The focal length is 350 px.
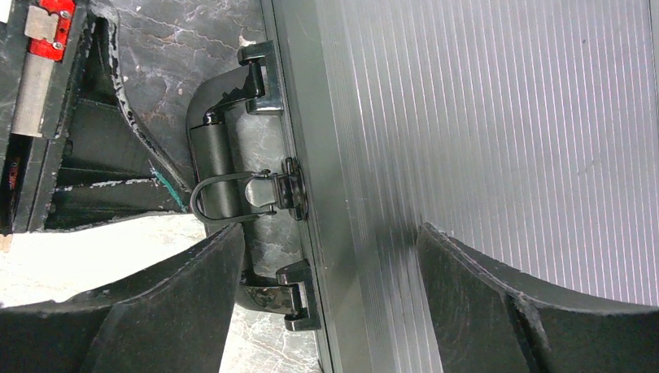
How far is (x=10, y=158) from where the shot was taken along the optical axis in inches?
5.08

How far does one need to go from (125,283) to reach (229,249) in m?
0.04

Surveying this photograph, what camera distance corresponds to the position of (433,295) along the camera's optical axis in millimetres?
124

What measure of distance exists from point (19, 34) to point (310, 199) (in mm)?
108

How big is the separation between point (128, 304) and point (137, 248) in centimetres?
17.0

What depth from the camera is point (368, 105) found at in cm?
14.4

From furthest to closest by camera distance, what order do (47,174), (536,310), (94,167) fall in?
(94,167) → (47,174) → (536,310)

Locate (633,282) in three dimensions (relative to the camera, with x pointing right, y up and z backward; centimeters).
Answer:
(16.2, -5.1, -18.3)

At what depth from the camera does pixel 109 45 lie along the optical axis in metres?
0.13

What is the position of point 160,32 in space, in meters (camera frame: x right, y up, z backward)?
(-0.103, 0.094, -0.215)

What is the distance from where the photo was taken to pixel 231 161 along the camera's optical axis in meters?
0.21

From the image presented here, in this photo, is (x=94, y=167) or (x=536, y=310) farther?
(x=94, y=167)

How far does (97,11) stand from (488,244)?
0.18 m

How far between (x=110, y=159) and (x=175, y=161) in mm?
57

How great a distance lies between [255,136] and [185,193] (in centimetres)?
5.8

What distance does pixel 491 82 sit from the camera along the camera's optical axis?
6.21 inches

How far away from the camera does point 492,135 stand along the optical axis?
0.522ft

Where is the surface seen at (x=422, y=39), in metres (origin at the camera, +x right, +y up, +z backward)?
(0.040, 0.063, -0.149)

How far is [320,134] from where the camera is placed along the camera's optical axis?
5.61 inches

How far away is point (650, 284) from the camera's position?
7.32 inches

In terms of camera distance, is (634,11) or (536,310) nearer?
(536,310)

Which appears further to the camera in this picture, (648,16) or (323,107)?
(648,16)

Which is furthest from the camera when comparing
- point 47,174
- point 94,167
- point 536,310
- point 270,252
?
point 270,252
